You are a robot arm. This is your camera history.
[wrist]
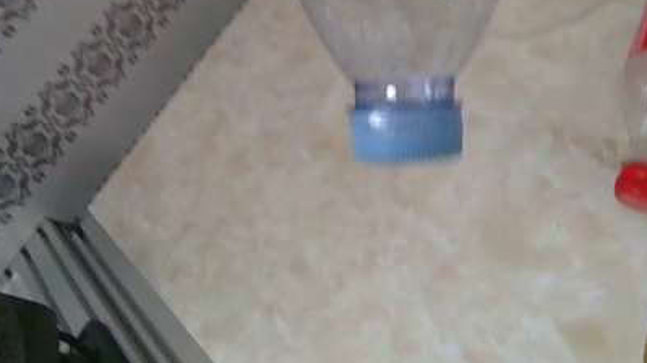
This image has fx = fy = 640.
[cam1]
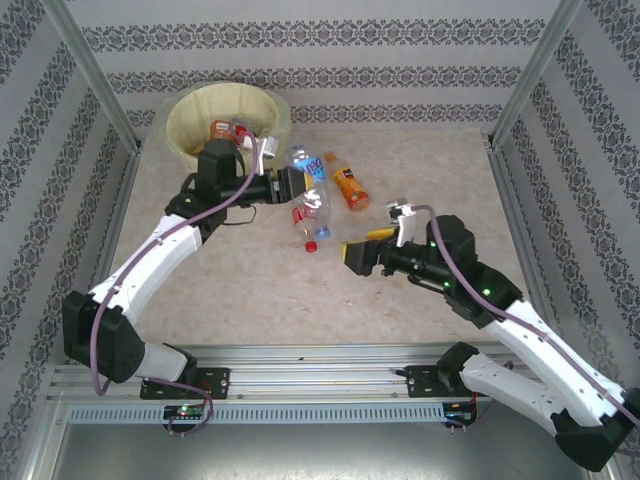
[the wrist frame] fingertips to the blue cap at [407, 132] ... 7.8 centimetres
